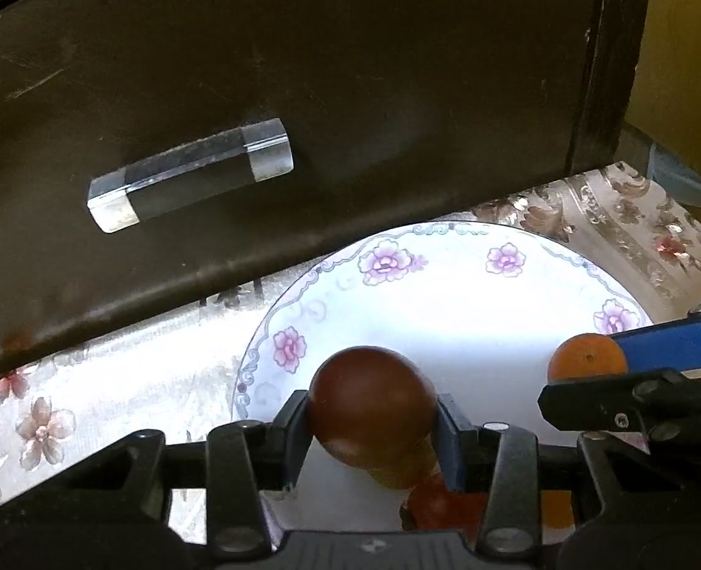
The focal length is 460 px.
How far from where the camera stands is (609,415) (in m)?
0.118

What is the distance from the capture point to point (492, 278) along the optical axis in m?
0.218

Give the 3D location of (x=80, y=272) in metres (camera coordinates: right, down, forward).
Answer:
(-0.136, -0.007, 0.203)

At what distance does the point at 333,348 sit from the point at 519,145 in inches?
6.18

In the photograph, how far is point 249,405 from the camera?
0.576 ft

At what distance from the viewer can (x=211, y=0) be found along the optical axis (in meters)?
0.145

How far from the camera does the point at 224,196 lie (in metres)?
0.208

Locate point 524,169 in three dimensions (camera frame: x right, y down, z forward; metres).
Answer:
(0.106, -0.071, 0.261)

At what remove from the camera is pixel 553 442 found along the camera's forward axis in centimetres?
17.0

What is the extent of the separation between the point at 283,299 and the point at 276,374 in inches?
1.33

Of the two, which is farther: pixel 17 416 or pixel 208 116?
pixel 17 416

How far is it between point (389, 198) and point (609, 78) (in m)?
0.159

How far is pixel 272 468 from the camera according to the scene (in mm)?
103

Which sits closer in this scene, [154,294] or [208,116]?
[208,116]

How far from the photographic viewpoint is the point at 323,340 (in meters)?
0.209

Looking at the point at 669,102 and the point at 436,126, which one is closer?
the point at 436,126

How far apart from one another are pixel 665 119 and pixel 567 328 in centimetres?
67.7

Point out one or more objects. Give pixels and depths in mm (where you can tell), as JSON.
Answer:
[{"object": "clear handle", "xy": [190, 182]}, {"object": "red fruit", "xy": [440, 502], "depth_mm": 140}, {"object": "dark brown round fruit", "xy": [372, 403], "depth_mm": 128}, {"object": "white floral bowl", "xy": [492, 292], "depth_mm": 217}]
